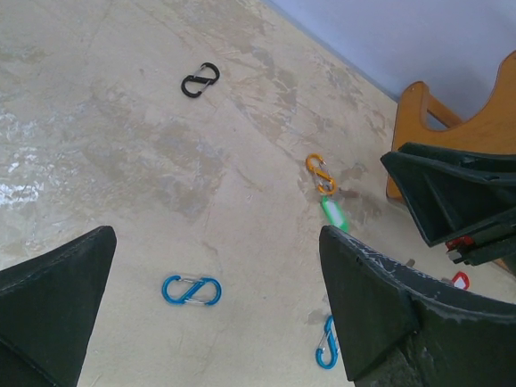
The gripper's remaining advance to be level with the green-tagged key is 14.8 centimeters.
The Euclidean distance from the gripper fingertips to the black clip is 23.8 centimeters.
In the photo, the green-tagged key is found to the right of the gripper.
